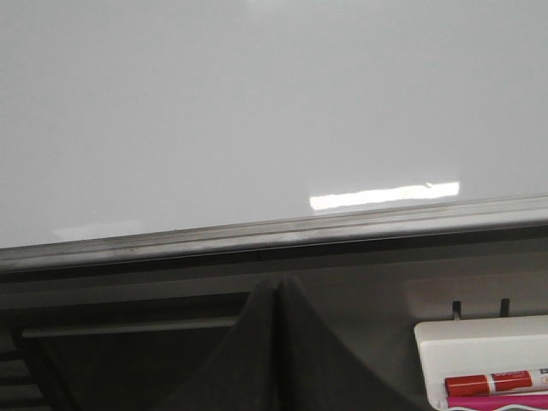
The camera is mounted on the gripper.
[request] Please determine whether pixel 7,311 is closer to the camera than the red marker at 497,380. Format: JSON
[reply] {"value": false}
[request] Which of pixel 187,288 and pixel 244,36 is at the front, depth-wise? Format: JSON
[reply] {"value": "pixel 244,36"}
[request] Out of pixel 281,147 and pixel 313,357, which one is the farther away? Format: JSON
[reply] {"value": "pixel 281,147"}
